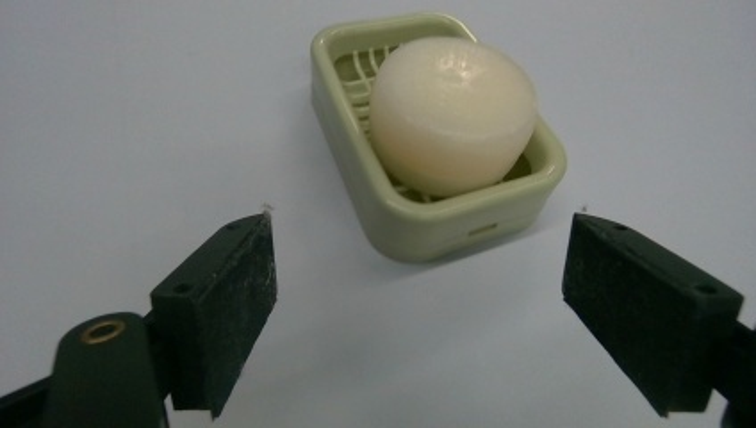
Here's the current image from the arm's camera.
1. How far back from the lens is the cream ball in centimetres? No need to be exact.
14
2. Does a 3 centimeters opening suffice to grasp the cream ball across its width? (yes/no)
no
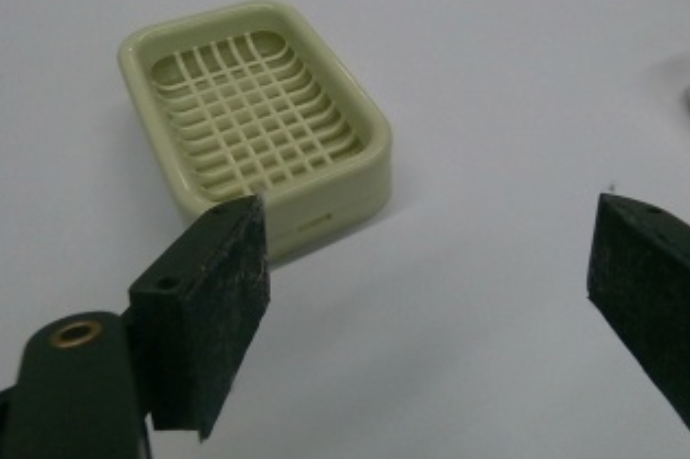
3. How far back from the lens is the soap dish in centimetres? No need to be exact.
21
4. Does a 5 centimeters opening suffice to grasp the soap dish across its width? (yes/no)
no
